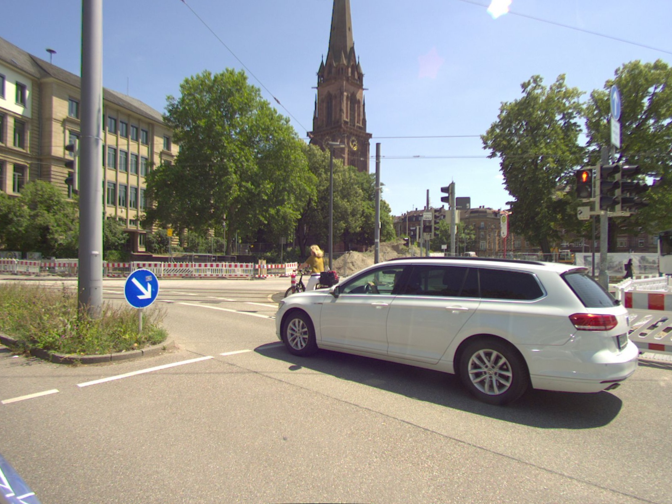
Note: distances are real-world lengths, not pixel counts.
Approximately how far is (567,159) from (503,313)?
42.9m

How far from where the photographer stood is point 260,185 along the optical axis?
4186cm

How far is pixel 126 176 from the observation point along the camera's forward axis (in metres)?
53.6

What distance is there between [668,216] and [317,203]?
34.2 m

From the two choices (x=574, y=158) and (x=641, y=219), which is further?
(x=641, y=219)

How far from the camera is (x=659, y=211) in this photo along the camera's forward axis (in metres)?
37.3

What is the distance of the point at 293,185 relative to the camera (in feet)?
145

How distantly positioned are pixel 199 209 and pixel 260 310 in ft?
103

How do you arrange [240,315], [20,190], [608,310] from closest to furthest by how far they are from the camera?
[608,310]
[240,315]
[20,190]

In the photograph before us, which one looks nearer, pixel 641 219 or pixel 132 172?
pixel 641 219

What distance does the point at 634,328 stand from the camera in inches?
142

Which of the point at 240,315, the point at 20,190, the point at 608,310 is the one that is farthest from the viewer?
the point at 20,190

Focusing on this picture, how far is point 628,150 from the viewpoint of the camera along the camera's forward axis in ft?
144

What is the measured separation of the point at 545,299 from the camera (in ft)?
13.1

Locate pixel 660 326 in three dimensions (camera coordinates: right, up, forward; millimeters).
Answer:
(2692, -600, 3562)

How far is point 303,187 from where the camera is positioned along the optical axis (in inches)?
1770

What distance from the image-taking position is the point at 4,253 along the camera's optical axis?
120ft

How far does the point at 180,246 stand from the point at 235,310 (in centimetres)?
5799

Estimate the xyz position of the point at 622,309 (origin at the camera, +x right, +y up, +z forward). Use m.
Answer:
(2.45, -0.48, 3.67)

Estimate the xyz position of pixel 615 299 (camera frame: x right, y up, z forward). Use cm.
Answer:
(243, -40, 372)

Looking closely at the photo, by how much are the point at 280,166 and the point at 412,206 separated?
2774 centimetres

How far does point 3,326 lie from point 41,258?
35614 mm

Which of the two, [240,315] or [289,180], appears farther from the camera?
[289,180]
